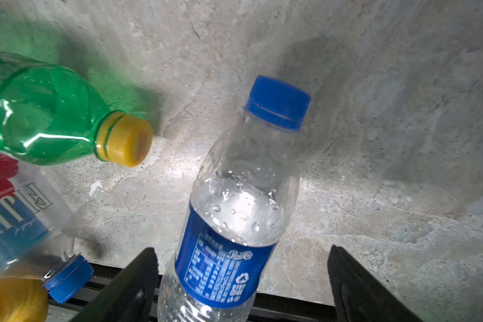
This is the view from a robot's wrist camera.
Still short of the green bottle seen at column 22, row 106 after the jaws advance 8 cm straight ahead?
No.
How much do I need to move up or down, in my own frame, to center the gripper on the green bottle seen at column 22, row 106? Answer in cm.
5.2 up
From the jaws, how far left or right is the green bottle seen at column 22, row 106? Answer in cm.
11.6 to the left
